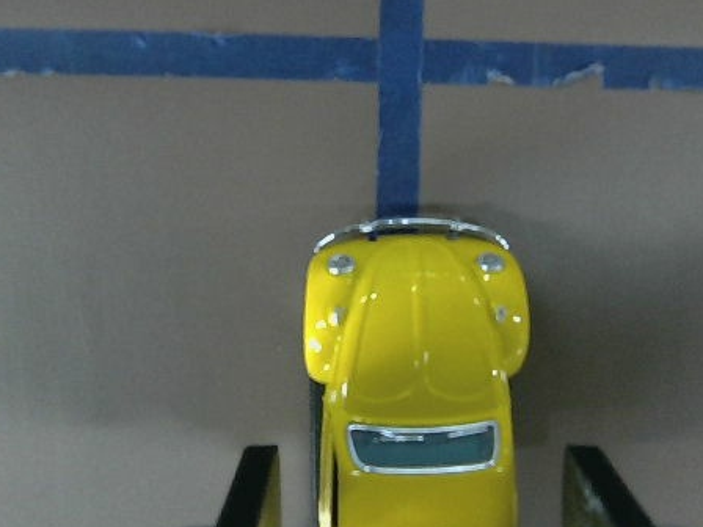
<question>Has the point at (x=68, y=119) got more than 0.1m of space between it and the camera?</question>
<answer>yes</answer>
